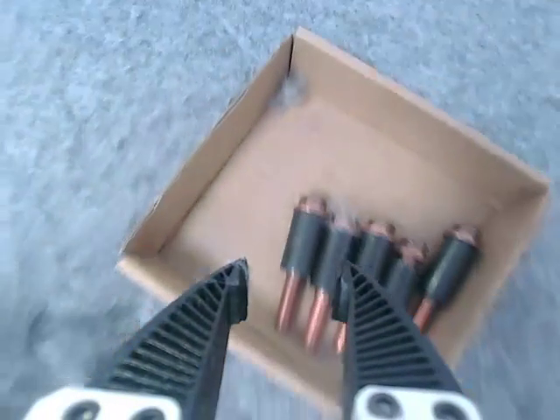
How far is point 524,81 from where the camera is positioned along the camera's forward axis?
0.29 m

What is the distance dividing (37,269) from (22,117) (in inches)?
4.33

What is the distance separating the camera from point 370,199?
265mm

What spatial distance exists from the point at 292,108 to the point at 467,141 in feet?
0.38

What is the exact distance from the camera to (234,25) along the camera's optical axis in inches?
11.75

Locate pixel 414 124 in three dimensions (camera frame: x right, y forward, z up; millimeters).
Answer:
(86, 248, 51)

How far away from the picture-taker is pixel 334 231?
241mm

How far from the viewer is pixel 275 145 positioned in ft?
0.90

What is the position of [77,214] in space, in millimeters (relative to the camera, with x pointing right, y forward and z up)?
(-132, 265, -5)

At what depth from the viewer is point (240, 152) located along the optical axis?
0.27 m

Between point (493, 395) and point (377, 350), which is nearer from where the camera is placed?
point (377, 350)

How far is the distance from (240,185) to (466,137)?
143 millimetres

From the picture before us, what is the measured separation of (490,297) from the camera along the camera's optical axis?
211 mm

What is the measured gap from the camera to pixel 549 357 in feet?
0.82

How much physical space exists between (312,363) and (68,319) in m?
0.15

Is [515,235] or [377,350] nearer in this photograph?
[377,350]

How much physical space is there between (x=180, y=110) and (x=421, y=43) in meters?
0.18

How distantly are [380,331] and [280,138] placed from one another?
7.75 inches

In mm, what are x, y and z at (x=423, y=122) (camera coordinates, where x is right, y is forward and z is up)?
(90, 242, 51)

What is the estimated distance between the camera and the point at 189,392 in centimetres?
8.0
